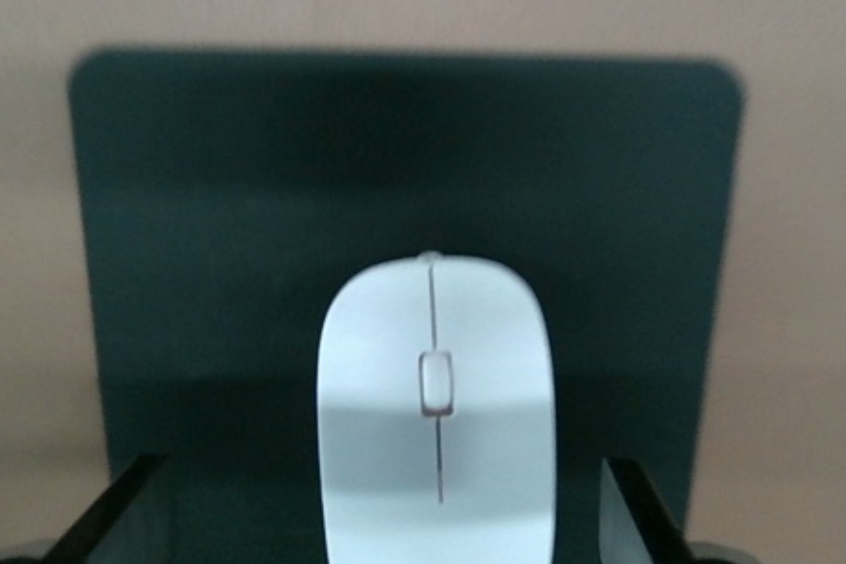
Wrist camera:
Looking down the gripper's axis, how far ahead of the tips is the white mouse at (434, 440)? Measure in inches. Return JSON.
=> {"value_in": 1.0}
